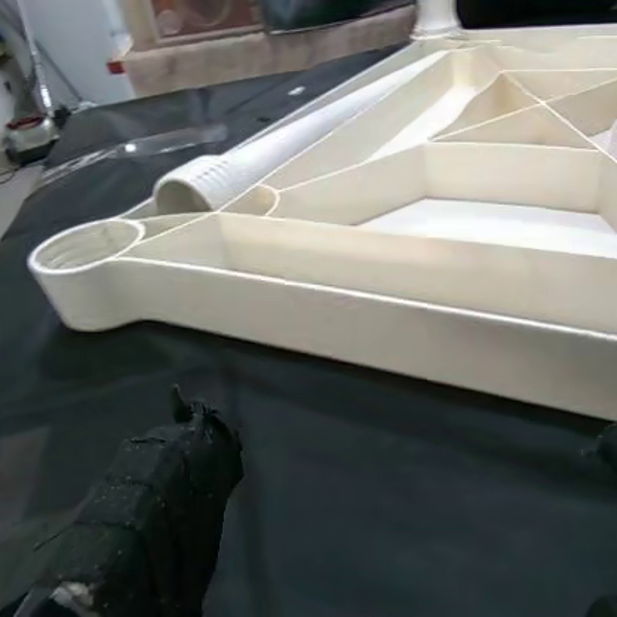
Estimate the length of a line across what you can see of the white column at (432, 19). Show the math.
Physical span ≈ 3.8 cm
Endpoints: (417, 19), (457, 19)
Span in the image = 457 − 417 = 40 px
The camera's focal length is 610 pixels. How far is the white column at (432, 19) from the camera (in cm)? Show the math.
Depth = focal length × physical span ÷ span in the image = 610 × 3.8 ÷ 40 = 58.0 cm
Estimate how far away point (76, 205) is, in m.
0.44
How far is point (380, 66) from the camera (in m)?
0.50
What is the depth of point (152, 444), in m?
0.08
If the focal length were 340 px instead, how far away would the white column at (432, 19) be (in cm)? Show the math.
Depth = focal length × physical span ÷ span in the image = 340 × 3.8 ÷ 40 = 32.3 cm
